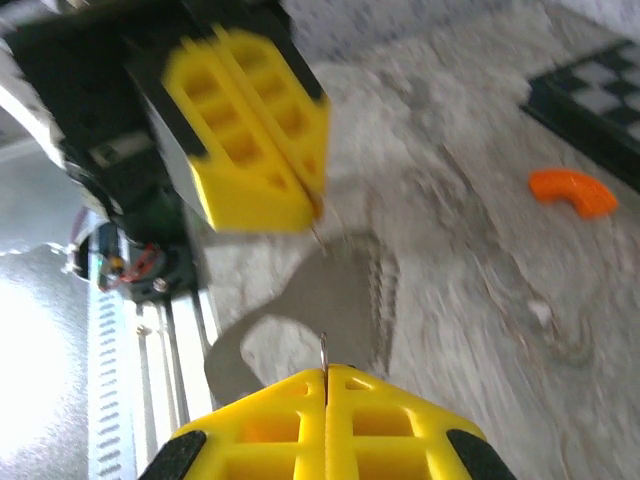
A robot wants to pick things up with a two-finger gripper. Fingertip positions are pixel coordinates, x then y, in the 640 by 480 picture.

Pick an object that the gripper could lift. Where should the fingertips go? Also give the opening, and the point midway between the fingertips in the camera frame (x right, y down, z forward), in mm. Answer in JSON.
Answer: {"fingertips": [[569, 220], [617, 195]], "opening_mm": 69, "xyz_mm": [296, -36, 421]}

